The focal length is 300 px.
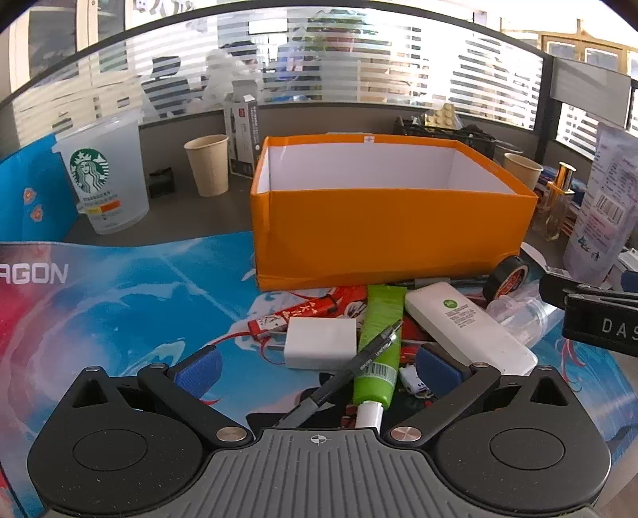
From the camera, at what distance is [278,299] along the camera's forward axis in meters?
0.281

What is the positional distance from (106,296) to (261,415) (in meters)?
0.235

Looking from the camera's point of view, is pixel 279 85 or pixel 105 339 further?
pixel 279 85

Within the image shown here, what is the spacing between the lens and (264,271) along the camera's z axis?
0.271 meters

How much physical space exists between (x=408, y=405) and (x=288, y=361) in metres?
0.095

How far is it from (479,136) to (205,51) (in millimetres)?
547

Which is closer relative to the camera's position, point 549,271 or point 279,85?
point 549,271

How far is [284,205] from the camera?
0.756ft

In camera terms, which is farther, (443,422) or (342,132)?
(342,132)

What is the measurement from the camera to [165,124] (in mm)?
475

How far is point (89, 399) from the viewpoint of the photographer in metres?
0.069

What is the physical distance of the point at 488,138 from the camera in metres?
0.483

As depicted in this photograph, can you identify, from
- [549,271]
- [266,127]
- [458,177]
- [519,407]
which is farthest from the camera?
[266,127]

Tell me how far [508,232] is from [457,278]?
2.96 inches

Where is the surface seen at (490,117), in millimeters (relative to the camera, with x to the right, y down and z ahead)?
(381, -354, 518)

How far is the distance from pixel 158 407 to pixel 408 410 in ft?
0.566

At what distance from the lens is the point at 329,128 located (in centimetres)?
52.3

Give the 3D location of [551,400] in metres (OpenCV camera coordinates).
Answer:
(0.074, 0.040, 0.067)

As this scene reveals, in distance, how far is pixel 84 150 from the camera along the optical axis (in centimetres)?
28.8

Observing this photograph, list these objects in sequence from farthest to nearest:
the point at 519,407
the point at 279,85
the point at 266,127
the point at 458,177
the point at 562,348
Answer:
the point at 266,127, the point at 279,85, the point at 458,177, the point at 562,348, the point at 519,407

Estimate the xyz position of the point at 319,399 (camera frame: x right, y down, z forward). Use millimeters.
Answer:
(-1, 82, 184)

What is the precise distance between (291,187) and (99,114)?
0.477 m

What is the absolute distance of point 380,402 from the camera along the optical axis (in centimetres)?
17.9
